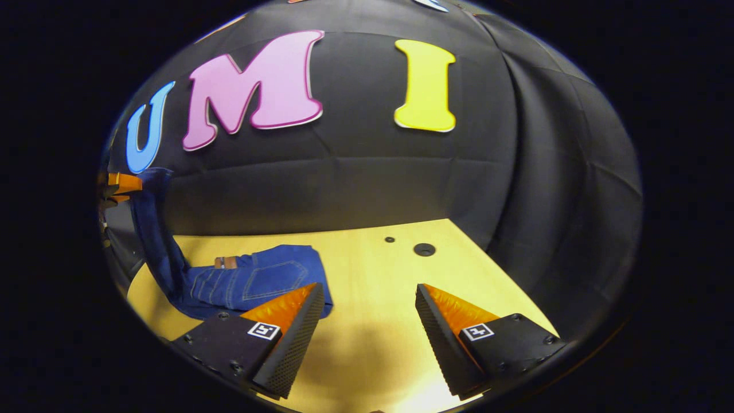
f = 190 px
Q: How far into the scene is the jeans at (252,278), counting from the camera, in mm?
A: 295 millimeters
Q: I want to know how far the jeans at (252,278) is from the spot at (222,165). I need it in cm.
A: 32.2 centimeters
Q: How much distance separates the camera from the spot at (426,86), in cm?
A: 32.7 centimeters
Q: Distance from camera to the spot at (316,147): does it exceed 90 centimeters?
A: nope
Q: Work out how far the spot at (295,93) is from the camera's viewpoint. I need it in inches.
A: 11.5 inches
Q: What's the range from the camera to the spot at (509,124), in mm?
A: 392 millimeters
